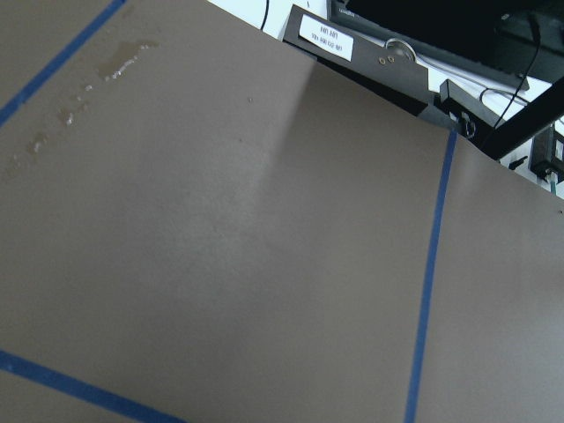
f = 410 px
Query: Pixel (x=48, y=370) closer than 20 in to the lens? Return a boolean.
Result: True
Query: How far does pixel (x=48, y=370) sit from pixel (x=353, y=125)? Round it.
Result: 14 in.
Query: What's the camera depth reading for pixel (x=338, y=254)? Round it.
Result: 15 in.
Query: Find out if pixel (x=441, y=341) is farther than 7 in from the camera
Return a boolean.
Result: True
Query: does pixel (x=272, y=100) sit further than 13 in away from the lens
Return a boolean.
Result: True
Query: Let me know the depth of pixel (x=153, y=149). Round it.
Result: 14 in.
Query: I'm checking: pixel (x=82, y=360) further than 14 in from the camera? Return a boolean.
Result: False
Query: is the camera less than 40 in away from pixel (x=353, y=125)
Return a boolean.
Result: True
